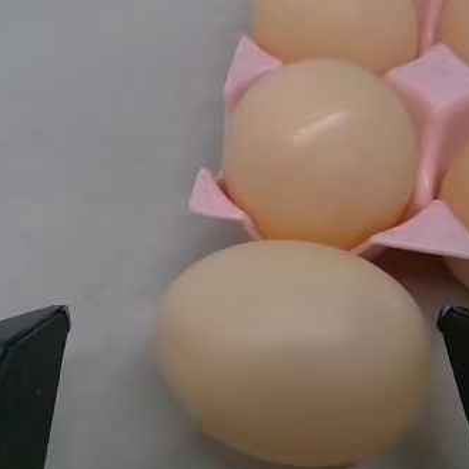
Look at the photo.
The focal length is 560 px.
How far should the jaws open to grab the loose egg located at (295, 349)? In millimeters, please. 43mm
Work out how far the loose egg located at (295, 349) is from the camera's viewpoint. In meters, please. 0.081m
